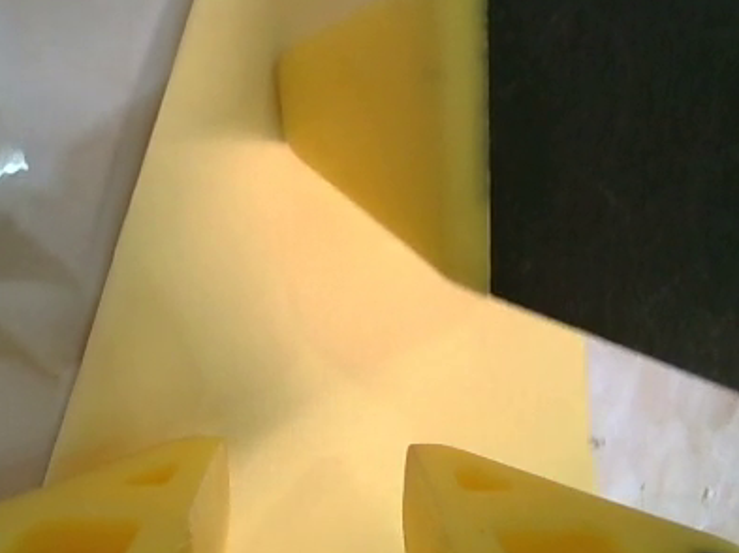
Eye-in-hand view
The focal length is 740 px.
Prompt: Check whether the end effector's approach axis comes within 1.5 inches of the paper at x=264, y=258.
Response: yep

